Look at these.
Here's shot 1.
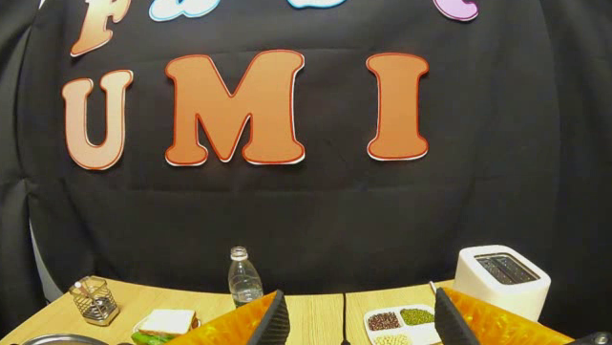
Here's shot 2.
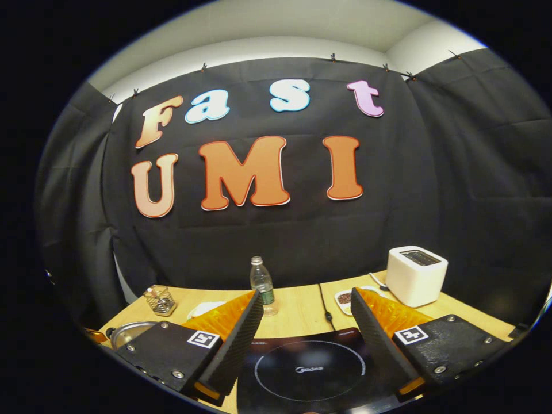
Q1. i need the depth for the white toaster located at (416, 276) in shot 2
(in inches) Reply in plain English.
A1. The white toaster located at (416, 276) in shot 2 is at a depth of 13.2 in.

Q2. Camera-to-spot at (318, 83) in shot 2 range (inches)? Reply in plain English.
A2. The camera depth at the spot at (318, 83) in shot 2 is 27.2 in.

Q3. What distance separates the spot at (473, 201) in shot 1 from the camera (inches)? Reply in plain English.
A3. The spot at (473, 201) in shot 1 appears at a camera distance of 28.8 in.

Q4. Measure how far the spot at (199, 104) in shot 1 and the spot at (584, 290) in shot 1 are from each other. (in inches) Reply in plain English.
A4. The direct distance between the spot at (199, 104) in shot 1 and the spot at (584, 290) in shot 1 works out to 48.4 in.

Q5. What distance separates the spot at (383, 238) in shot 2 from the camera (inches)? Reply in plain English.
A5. Seen from the camera, the spot at (383, 238) in shot 2 lies at a depth of 27.9 in.

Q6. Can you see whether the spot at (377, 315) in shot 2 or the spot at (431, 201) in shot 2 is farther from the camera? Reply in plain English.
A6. Between the spot at (377, 315) in shot 2 and the spot at (431, 201) in shot 2, the greater distance from the camera belongs to the spot at (431, 201) in shot 2.

